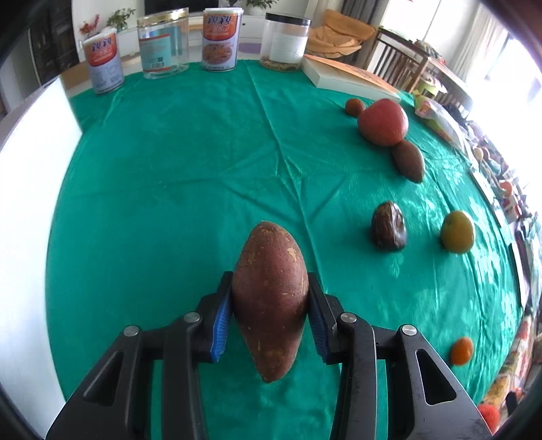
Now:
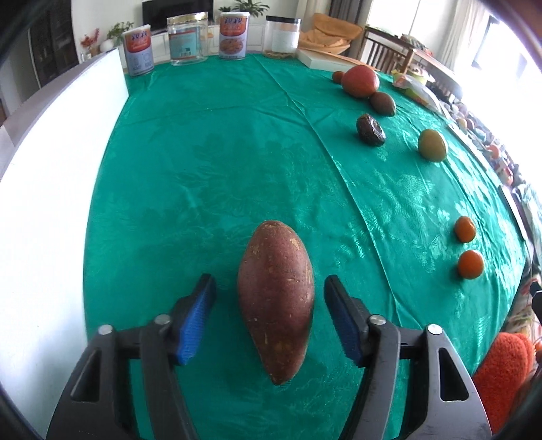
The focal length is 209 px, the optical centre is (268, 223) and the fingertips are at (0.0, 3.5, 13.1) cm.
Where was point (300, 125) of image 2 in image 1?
[289, 222]
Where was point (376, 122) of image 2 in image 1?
[399, 213]
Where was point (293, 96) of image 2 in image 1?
[288, 150]
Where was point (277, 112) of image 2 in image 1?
[260, 192]
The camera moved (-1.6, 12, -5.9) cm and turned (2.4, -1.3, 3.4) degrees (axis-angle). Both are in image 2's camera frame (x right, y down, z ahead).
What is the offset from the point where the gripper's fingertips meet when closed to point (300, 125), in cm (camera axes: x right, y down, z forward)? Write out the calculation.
Match in image 1: (289, 222)
Lens distortion: too large to triangulate
Depth: about 22.2 cm
Right of the camera: about 3.7 cm
Down from the camera: about -11.5 cm
Offset = (right, down, depth) - fingertips = (3.7, -11.5, 22.2) - (0.0, 3.5, 13.1) = (3.7, -15.0, 9.1) cm
Would the fingertips close on that exact spot? no
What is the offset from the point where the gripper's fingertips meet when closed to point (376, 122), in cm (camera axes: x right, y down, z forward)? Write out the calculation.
Match in image 1: (399, 213)
Lens distortion: too large to triangulate
Depth: about 21.6 cm
Right of the camera: about 13.6 cm
Down from the camera: about -12.9 cm
Offset = (right, down, depth) - fingertips = (13.6, -12.9, 21.6) - (0.0, 3.5, 13.1) = (13.6, -16.4, 8.5) cm
Would the fingertips close on that exact spot? no
